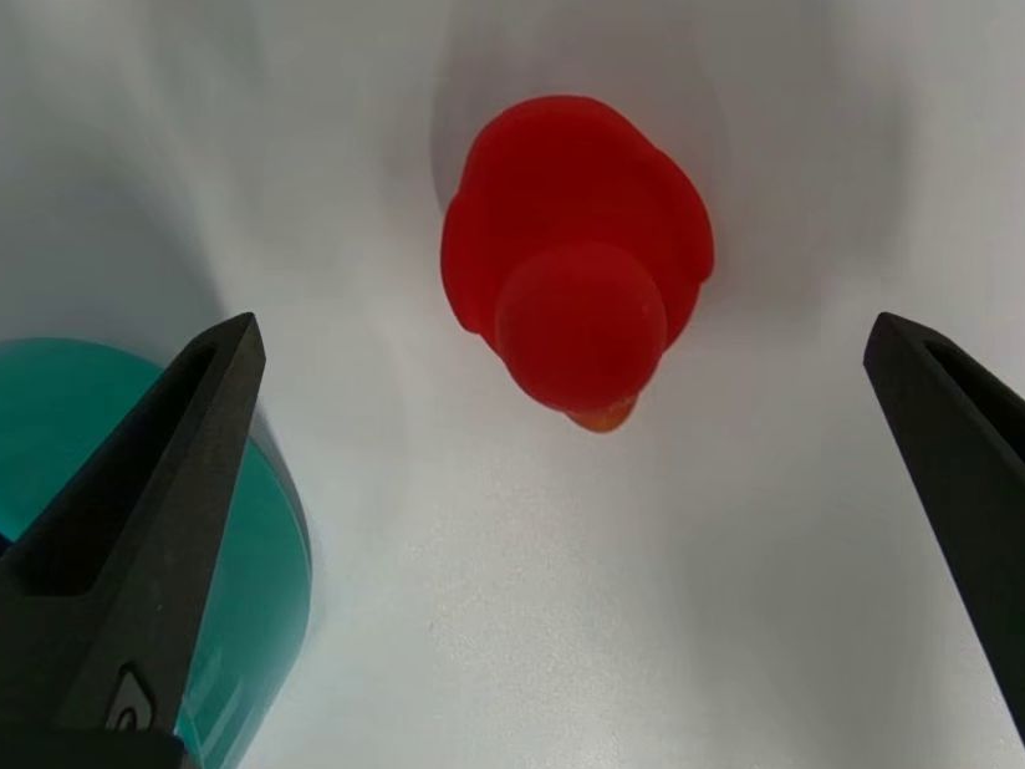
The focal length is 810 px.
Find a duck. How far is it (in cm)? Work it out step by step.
Position in the image: (577, 255)
Edges: (500, 359), (642, 133)
Apparent size = √((642 − 500)² + (359 − 133)²) = 267 px
True size ≈ 4.4 cm
Depth = focal length × true size / apparent size = 810 × 4.4 / 267 = 13.3 cm
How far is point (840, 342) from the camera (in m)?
0.154
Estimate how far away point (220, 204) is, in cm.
16.2
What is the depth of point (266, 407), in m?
0.173
